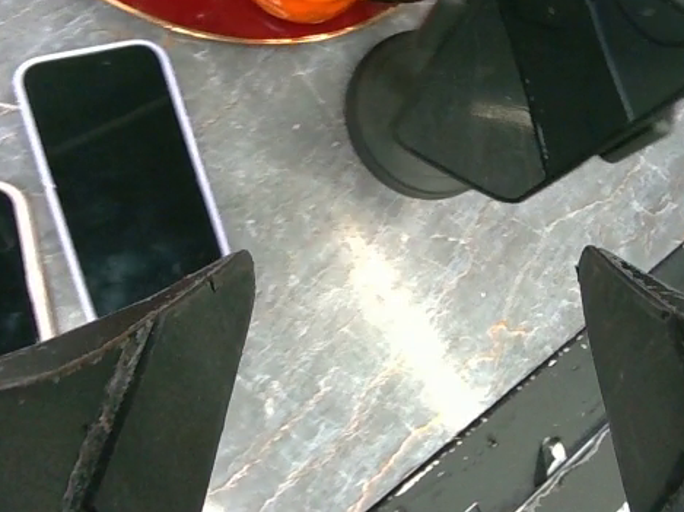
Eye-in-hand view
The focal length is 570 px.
(1) If the gripper's lateral error is its position minus the black phone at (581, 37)'s, with rightward positive in the camera view, is that error positive or negative?
Solution: negative
(2) Would the black phone get closer to the centre if the camera's view shifted right?
Solution: yes
